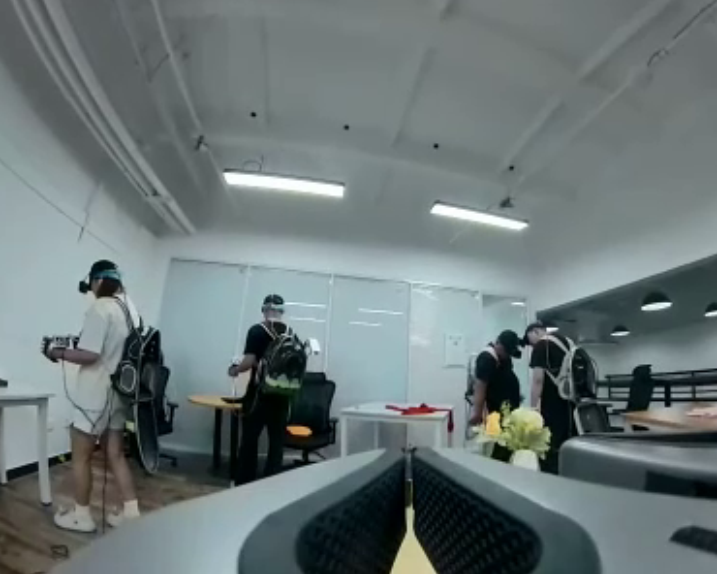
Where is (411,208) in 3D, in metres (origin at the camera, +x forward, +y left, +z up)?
(4.437, -0.803, 1.228)

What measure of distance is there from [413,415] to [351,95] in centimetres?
326.2

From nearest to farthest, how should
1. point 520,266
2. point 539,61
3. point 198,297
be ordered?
1. point 539,61
2. point 198,297
3. point 520,266

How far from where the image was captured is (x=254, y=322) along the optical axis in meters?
3.69

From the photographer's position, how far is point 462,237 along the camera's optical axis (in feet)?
14.66

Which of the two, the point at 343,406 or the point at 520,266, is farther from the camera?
the point at 520,266

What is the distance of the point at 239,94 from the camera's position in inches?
112.49

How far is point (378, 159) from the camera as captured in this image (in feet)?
11.04

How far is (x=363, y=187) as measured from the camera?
4074 mm

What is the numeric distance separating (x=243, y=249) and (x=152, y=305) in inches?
55.35

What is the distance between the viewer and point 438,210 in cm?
310.3

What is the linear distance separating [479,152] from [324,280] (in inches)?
102.96

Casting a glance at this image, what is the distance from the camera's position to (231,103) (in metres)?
2.97

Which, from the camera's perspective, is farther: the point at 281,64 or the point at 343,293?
the point at 343,293

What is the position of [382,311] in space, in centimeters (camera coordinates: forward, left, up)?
(395.5, -32.3, -32.7)

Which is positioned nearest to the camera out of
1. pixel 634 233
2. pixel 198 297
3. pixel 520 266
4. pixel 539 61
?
pixel 539 61

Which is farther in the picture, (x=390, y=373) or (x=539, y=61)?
(x=390, y=373)

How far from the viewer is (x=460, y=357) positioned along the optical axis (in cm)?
390.1

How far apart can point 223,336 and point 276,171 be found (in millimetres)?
2233

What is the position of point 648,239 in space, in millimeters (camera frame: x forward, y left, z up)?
(2352, -3212, 612)

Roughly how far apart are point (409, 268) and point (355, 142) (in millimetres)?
1855

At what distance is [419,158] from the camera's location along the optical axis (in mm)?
3391

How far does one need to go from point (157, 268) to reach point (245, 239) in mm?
1249
